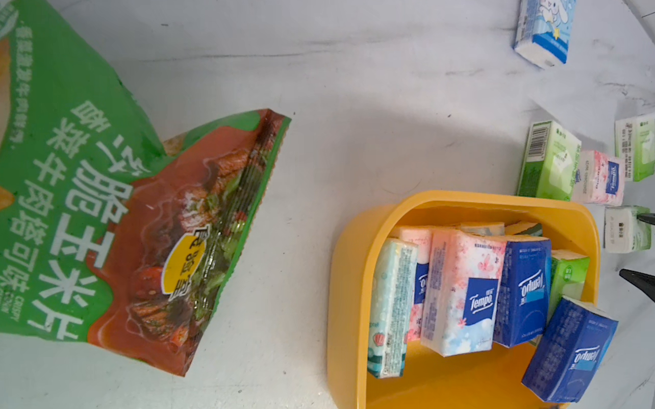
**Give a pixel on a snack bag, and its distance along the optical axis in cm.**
(42,189), 12.2 centimeters

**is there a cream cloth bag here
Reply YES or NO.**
NO

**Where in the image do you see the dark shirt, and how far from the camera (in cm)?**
Dark shirt not found

